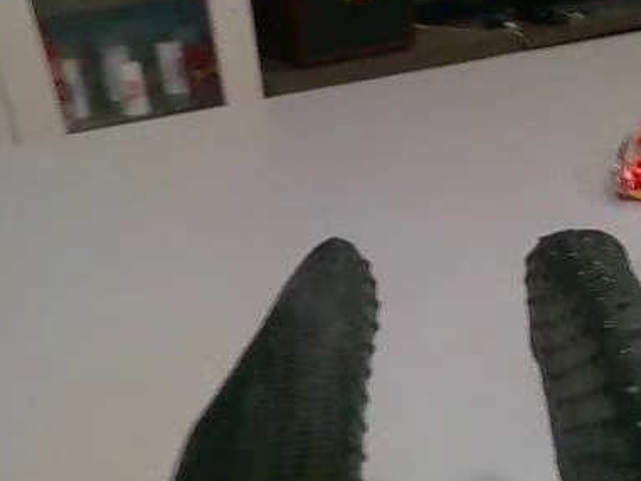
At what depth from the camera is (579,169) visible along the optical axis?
0.363m

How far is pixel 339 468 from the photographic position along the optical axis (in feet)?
0.213

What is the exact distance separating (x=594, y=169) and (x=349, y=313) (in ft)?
1.045

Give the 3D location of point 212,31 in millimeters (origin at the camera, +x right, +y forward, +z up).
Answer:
(-153, 998, 301)

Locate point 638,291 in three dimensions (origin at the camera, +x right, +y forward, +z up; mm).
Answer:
(36, 75, -6)

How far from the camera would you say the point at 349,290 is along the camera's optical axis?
0.086 metres

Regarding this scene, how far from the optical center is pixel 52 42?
946 mm

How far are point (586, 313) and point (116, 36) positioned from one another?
3.256ft

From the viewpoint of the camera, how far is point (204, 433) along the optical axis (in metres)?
0.068

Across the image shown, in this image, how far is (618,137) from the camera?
39.4 cm

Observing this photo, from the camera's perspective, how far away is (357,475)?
0.224 feet

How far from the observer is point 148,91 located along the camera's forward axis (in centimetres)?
102.3

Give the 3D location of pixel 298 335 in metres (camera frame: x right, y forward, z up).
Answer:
(-0.002, 0.077, -0.010)

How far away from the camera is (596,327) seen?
72 mm
